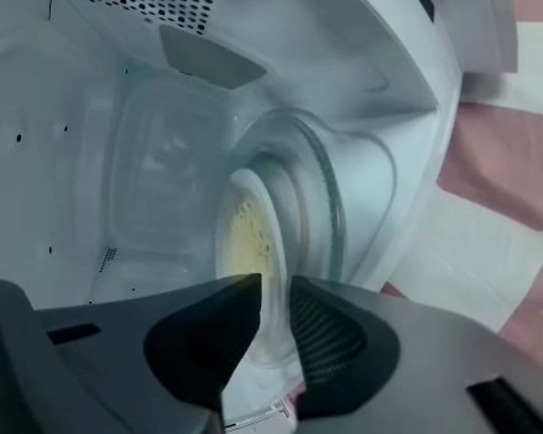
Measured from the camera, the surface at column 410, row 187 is 74 millimeters away.
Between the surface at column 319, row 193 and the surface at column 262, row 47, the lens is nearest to the surface at column 262, row 47.
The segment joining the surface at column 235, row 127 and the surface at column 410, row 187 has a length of 246 millimeters.
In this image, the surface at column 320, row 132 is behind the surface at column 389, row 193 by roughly 36 millimeters.
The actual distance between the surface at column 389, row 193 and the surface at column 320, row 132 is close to 64 millimeters.
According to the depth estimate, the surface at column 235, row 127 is 254 millimeters from the camera.
